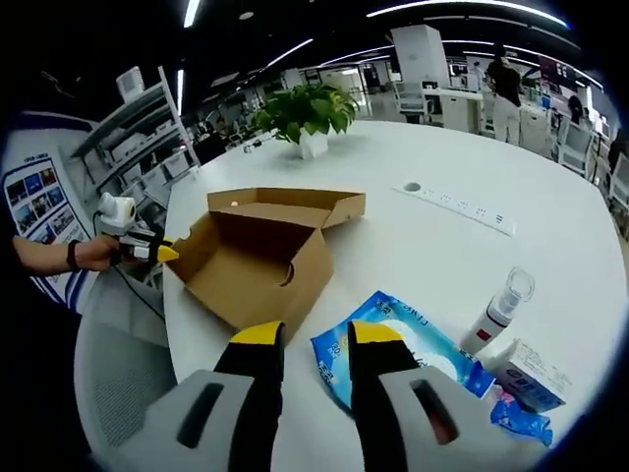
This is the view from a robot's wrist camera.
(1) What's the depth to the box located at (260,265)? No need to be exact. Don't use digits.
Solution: three hundred sixty-three millimetres
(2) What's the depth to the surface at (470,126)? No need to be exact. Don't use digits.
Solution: one thousand nine hundred ninety-three millimetres
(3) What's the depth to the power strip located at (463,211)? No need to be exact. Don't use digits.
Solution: three hundred thirty millimetres
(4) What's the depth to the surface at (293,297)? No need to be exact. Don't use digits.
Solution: two hundred thirty-two millimetres
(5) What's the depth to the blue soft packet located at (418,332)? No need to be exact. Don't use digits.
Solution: one hundred seventy-four millimetres
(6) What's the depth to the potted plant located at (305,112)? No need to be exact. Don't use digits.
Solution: six hundred five millimetres
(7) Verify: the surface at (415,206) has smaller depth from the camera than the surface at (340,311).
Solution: no
